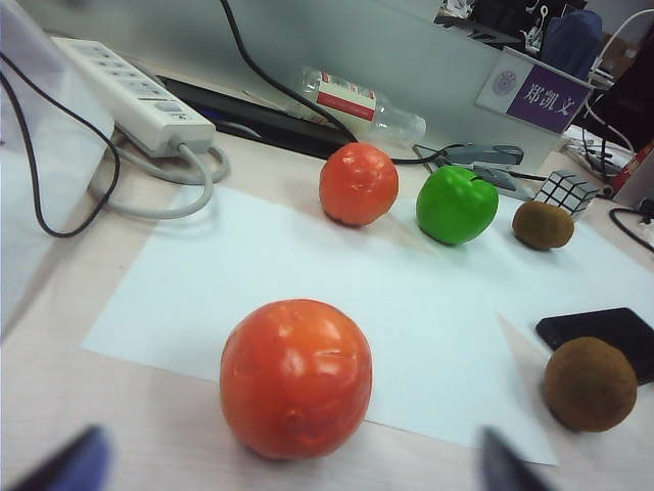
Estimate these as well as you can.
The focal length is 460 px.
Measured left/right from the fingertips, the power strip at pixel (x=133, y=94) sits 17.0 centimeters to the left.
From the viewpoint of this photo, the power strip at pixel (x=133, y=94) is 40.5 centimeters away.
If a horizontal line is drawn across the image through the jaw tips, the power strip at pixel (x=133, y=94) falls above it.
